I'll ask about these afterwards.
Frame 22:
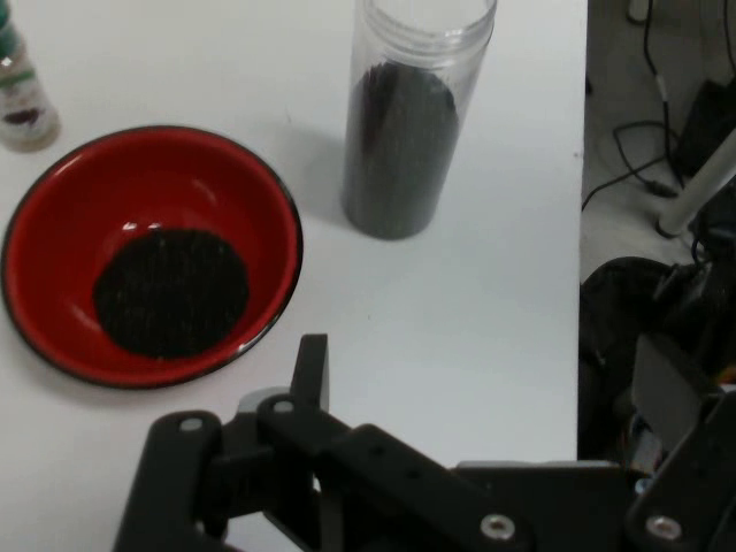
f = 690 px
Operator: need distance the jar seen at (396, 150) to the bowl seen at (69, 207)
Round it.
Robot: 19 cm
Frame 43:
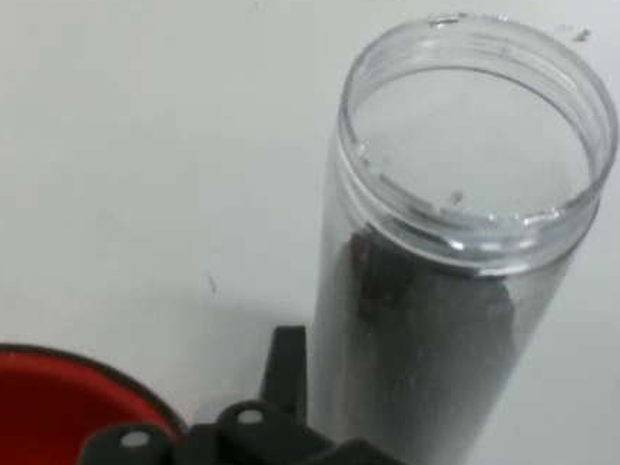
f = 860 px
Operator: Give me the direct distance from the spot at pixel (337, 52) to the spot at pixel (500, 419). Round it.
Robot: 21 cm
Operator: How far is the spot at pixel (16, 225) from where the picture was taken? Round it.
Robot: 38 cm
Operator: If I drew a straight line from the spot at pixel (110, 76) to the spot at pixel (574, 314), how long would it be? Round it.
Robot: 24 cm
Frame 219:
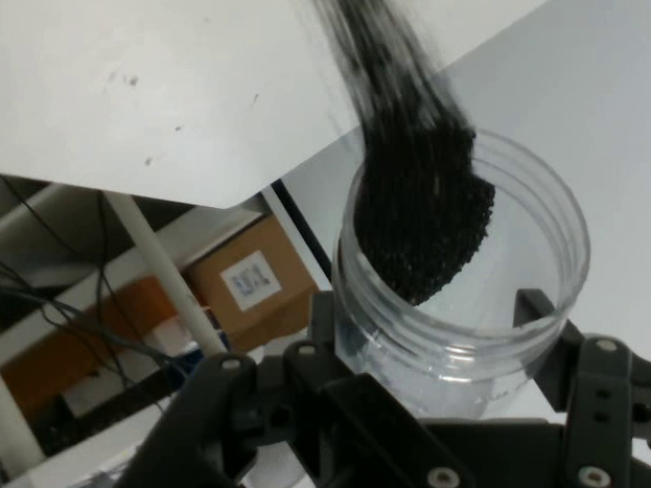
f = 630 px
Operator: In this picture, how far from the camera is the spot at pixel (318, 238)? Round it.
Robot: 94 cm
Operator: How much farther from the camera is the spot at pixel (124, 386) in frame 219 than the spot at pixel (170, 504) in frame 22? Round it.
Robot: 117 cm
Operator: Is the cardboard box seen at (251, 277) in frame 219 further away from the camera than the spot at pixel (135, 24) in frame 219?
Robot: yes
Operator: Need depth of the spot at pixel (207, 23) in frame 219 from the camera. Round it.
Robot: 38 cm
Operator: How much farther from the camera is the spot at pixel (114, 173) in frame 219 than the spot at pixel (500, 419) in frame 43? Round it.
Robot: 17 cm
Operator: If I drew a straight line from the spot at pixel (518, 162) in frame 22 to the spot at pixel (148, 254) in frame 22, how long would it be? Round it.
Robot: 25 cm
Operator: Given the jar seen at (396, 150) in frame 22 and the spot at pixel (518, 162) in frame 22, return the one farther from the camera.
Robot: the spot at pixel (518, 162) in frame 22
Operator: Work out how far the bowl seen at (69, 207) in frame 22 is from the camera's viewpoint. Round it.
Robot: 39 cm
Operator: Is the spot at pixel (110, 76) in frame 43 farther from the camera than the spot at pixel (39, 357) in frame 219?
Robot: no
